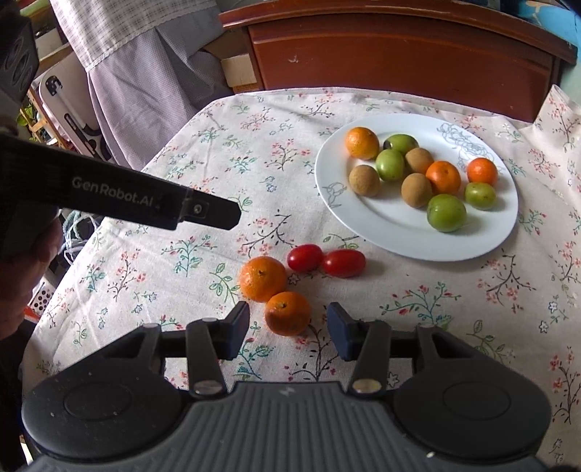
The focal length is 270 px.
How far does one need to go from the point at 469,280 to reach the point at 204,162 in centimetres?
32.1

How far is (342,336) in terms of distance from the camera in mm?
102

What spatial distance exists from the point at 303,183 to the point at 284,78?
0.212 meters

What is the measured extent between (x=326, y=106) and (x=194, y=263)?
26.9cm

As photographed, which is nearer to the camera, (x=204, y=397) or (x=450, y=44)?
(x=204, y=397)

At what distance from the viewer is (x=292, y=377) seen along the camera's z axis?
0.520ft

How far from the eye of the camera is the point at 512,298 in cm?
14.5

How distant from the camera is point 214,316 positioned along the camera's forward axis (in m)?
0.197

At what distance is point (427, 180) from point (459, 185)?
0.033 m

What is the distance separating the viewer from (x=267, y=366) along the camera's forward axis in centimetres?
16.6

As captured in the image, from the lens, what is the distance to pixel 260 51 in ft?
1.062

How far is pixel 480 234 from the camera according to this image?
17.7 cm

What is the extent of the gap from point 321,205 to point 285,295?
104 millimetres

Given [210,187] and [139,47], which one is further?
[139,47]

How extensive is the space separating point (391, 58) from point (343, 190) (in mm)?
216

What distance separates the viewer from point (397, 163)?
0.218 m

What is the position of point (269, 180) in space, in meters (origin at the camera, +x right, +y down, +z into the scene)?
(-0.020, -0.066, 0.274)

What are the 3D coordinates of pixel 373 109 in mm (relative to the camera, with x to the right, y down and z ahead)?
(109, -173, 303)

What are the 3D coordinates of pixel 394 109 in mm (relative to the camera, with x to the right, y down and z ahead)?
(134, -171, 292)

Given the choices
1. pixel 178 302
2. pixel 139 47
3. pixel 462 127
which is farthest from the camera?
pixel 139 47

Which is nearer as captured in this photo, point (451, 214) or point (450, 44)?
point (451, 214)

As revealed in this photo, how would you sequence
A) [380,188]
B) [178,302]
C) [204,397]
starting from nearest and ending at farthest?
[204,397]
[178,302]
[380,188]

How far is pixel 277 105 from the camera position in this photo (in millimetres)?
374
